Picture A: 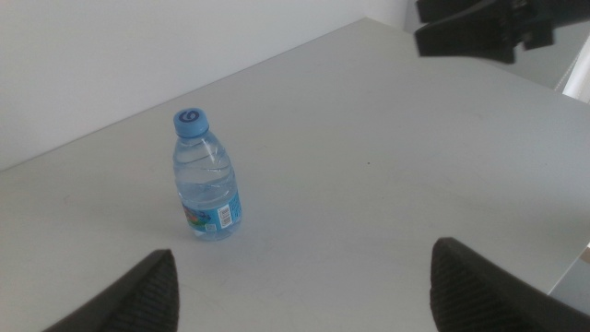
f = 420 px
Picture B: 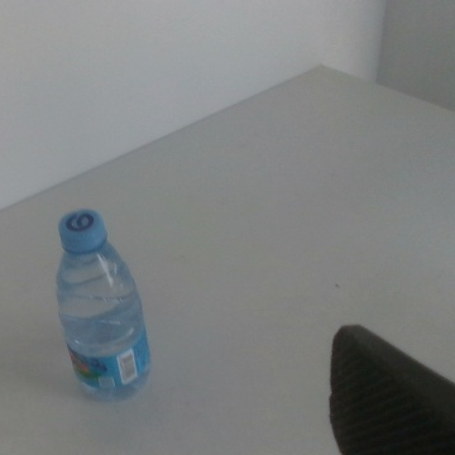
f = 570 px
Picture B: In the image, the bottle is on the left.
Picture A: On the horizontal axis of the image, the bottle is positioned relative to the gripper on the left.
